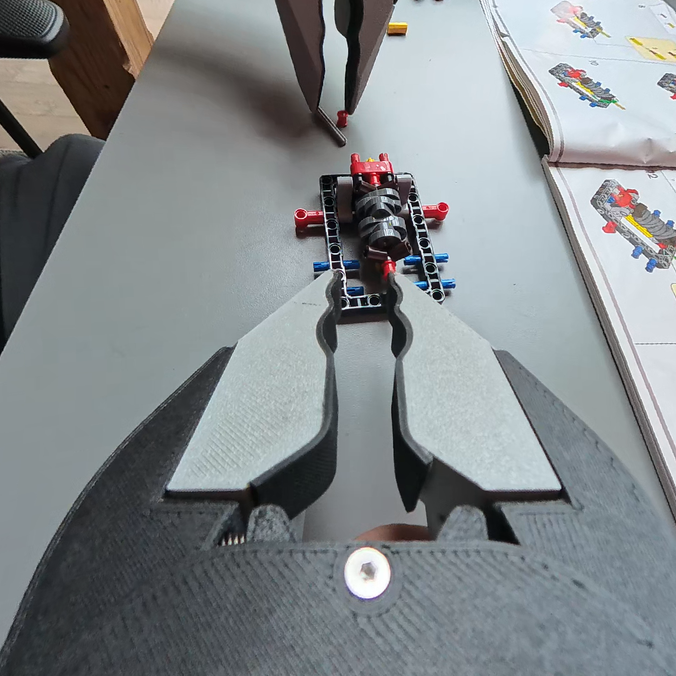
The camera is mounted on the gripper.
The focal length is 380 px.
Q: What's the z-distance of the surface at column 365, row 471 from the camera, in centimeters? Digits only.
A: 15.9
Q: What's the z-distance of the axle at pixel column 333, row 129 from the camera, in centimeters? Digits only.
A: 24.1
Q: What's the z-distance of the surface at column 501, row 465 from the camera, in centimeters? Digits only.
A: 6.8
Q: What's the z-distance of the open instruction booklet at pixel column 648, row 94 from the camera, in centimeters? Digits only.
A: 25.7
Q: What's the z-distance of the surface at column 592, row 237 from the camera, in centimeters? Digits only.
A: 20.6
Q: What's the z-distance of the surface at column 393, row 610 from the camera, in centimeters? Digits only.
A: 4.9
